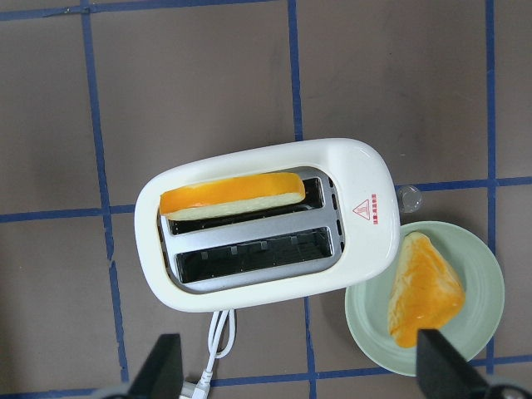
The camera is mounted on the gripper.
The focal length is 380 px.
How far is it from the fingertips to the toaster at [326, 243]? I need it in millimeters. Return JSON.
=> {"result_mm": 177}
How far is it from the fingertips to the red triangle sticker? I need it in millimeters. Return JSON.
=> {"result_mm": 178}
